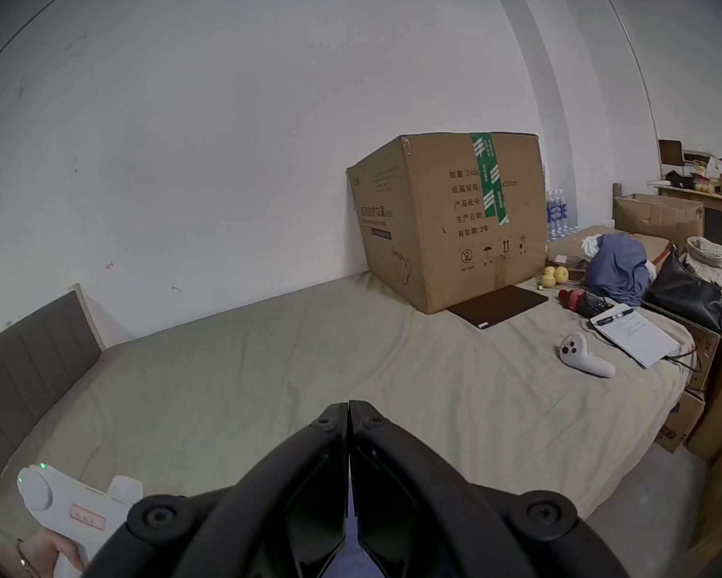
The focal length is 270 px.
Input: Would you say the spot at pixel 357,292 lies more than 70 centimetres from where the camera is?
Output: Yep
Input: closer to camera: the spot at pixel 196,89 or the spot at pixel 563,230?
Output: The spot at pixel 196,89
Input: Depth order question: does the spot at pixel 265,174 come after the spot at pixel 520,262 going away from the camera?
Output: Yep
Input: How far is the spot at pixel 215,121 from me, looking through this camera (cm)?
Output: 93 centimetres
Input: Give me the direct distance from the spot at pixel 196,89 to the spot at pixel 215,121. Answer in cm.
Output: 21 centimetres
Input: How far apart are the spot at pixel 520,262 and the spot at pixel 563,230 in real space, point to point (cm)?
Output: 92 centimetres
